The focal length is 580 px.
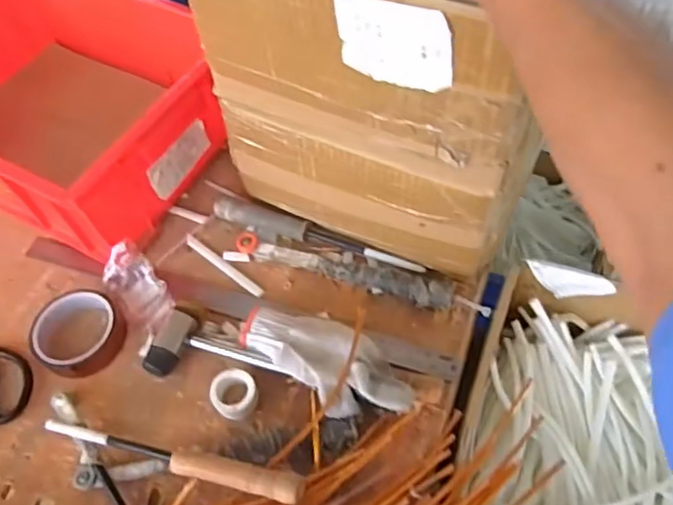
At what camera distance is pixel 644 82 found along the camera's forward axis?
23.9 centimetres

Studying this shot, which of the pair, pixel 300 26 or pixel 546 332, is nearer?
pixel 300 26

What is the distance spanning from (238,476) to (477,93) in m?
0.382

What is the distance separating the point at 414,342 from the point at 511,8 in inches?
15.88

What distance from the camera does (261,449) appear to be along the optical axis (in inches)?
22.01

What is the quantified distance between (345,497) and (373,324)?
18.6 cm

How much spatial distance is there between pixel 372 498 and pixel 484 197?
0.301 m

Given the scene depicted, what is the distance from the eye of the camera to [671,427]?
210 millimetres

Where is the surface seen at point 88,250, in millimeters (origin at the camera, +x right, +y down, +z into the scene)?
(-306, -3, 732)

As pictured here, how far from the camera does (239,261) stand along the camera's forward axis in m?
0.715

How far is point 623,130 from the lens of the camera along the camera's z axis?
0.243 metres

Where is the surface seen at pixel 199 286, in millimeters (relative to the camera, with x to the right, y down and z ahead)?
(-172, 43, 740)

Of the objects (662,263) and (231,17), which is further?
(231,17)

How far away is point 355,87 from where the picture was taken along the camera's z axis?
1.611ft

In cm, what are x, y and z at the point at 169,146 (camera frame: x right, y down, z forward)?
(-19.9, -12.7, 70.3)

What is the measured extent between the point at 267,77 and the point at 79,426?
0.396 meters

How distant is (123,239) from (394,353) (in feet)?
1.122

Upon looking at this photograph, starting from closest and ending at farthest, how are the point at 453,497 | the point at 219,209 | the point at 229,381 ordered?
the point at 453,497, the point at 229,381, the point at 219,209

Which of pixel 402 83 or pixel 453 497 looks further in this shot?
pixel 453 497

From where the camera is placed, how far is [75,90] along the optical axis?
0.878m

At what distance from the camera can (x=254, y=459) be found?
0.558 meters

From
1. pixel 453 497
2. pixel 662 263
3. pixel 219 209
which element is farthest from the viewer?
pixel 219 209

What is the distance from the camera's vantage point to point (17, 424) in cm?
62.5
